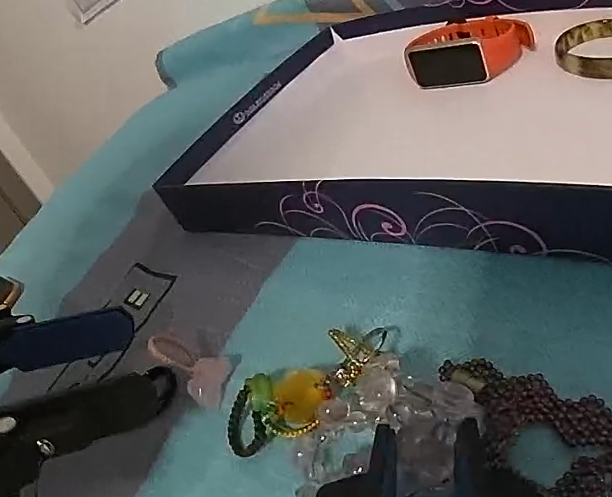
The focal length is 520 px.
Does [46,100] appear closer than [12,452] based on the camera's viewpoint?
No

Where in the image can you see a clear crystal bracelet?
[409,412]

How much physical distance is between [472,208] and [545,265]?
3.0 cm

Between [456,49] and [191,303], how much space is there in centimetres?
17.9

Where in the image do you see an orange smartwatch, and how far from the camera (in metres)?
(461, 52), 0.244 metres

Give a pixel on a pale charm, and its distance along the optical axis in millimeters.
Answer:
(193, 364), 193 millimeters

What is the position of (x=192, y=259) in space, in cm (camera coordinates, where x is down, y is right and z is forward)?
(0.5, -5.8, 25.9)

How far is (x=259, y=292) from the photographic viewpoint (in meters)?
0.21

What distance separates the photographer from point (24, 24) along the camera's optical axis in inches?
32.53

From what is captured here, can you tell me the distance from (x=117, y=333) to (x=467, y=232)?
0.14 metres

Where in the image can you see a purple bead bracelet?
(597, 433)

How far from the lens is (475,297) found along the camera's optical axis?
0.506 ft

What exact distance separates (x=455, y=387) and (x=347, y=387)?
3.2 centimetres

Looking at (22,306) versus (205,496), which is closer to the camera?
(205,496)

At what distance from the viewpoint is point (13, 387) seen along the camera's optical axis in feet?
0.88

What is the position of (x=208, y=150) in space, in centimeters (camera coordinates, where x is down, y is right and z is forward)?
(-5.6, -5.7, 29.3)

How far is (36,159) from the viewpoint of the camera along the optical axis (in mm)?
1310

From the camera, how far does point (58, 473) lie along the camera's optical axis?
19.4cm

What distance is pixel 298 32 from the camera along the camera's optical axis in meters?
0.47

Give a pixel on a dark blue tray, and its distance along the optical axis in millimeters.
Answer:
(503,226), 151 millimeters

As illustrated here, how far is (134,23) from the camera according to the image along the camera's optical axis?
0.65m

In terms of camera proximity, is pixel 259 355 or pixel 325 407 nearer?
pixel 325 407
